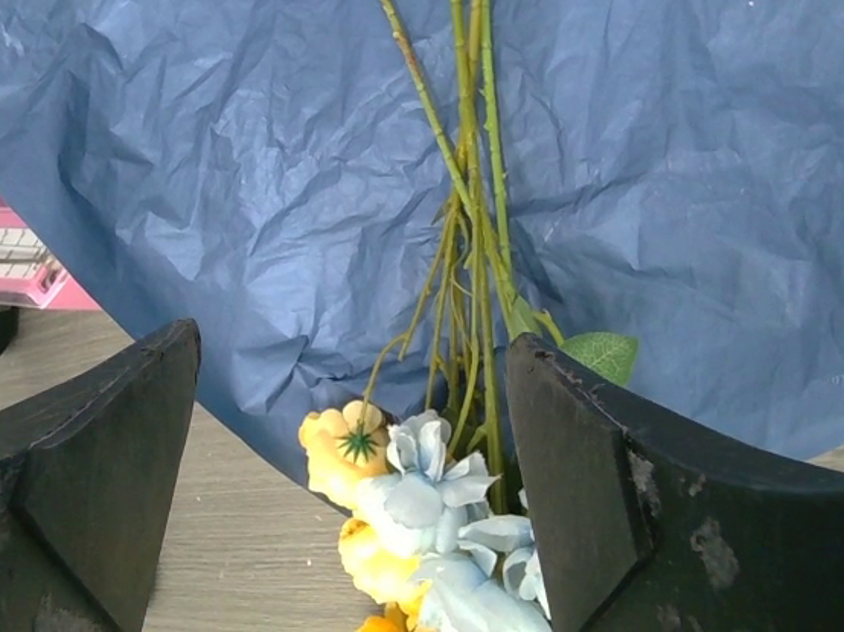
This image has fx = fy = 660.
To tow the blue paper wrap @ (136, 46) toward the nearer side edge of the picture, do you pull it right? Format: JSON
=> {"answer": "no"}
Which way should the gripper drift, right or left, to steer clear of the blue paper wrap @ (136, 46)? Format: JSON
=> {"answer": "right"}
Is the pixel column number of the leaf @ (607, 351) lower than that of the image's centre column? Format: JSON
=> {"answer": "no"}
